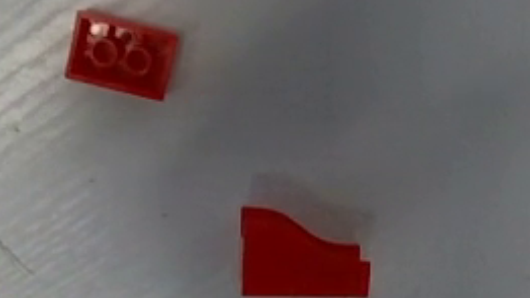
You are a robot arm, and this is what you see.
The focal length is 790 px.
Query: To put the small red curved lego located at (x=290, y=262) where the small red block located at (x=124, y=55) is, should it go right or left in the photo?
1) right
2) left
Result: 2) left
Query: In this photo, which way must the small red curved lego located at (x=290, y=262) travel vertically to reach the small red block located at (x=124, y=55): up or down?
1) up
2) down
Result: 1) up
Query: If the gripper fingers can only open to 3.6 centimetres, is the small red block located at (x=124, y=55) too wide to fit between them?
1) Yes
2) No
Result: 2) No
